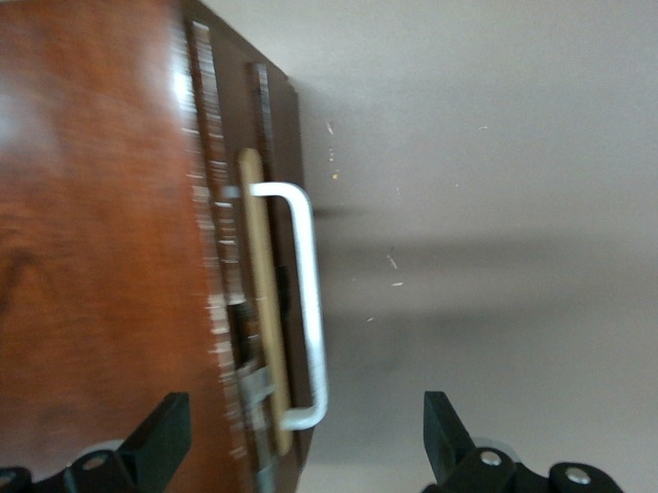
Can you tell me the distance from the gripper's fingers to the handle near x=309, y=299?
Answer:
8.7 centimeters.
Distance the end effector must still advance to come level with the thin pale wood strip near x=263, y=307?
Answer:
7.3 centimeters.
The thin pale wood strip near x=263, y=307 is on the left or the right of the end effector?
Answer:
Left.
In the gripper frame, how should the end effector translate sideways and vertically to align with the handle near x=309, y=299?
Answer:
Left by 0.3 centimeters / up by 2.5 centimeters.
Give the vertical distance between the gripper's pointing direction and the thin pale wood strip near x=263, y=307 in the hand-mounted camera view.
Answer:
Up by 2.3 centimeters.
